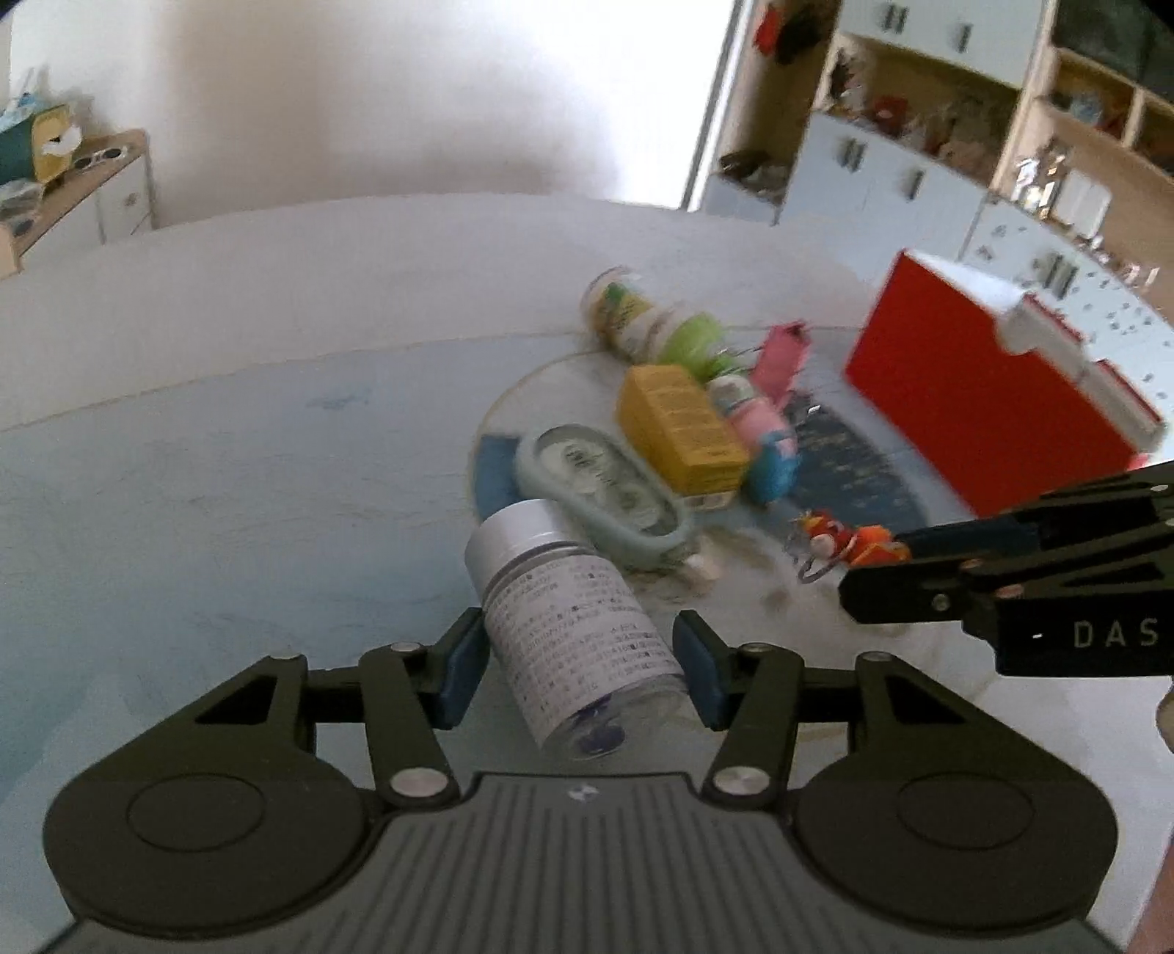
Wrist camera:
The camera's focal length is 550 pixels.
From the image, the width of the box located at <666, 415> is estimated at 3.7 cm.
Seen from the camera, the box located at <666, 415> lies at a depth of 23.0 cm.
